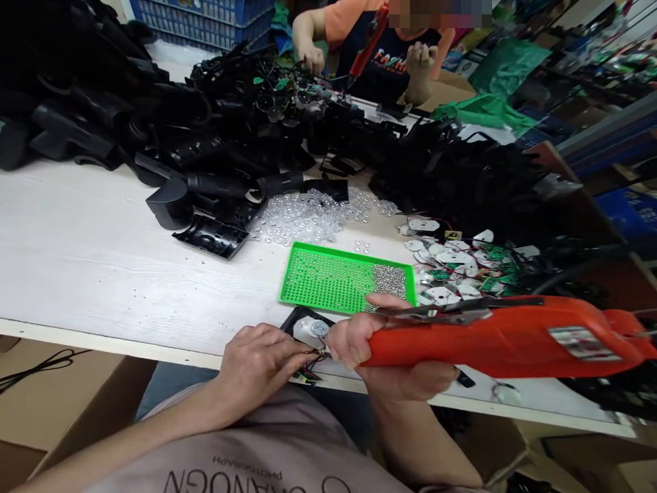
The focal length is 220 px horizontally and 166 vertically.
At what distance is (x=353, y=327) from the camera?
190 mm

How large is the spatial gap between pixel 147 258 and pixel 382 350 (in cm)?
38.3

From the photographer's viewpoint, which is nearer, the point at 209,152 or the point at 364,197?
the point at 209,152

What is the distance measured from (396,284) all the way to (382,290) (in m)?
0.038

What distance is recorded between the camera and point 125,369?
0.345 meters

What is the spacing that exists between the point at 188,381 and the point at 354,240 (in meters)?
0.481

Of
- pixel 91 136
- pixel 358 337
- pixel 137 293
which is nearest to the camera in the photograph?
pixel 358 337

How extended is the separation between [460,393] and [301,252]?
40.2 cm

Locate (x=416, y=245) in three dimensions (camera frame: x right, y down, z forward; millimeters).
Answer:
(191, -1, 540)

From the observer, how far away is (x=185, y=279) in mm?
324

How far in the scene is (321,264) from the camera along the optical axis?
42.5 cm

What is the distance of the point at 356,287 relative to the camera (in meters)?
0.426

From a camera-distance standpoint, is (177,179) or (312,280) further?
(312,280)

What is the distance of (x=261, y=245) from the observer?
0.416 m

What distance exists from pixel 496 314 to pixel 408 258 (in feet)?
1.380

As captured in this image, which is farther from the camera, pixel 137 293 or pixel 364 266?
pixel 364 266

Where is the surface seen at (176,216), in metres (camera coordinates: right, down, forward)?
(-0.258, -0.068, 0.330)

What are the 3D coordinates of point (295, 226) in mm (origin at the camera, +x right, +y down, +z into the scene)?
(-68, -53, 438)

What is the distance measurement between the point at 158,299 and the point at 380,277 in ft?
1.317

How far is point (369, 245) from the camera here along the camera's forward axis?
515 millimetres

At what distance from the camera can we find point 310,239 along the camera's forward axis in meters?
0.434

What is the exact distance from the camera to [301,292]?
0.379m

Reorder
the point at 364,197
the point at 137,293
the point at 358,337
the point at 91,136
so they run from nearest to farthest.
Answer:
1. the point at 358,337
2. the point at 137,293
3. the point at 91,136
4. the point at 364,197
